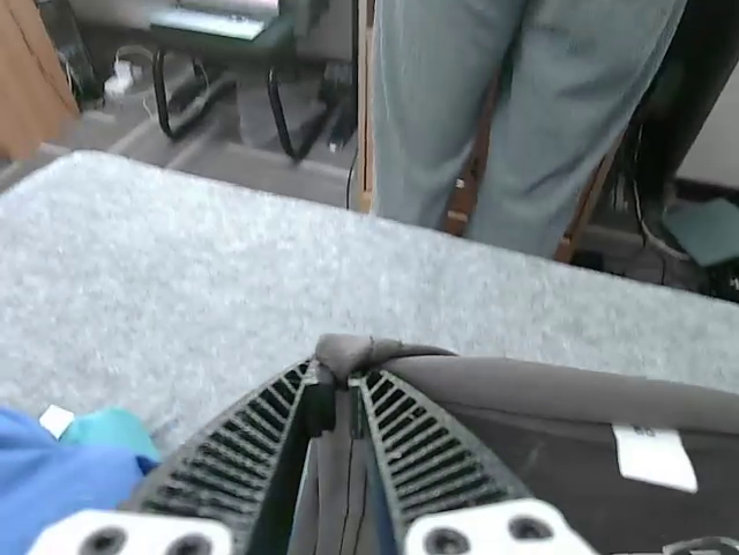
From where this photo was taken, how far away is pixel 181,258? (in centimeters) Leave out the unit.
41
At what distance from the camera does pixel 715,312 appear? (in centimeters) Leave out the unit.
38
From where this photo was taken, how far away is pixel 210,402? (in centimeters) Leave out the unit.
33
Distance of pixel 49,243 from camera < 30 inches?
yep
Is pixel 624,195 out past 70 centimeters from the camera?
yep
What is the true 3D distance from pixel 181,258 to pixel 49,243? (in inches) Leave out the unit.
4
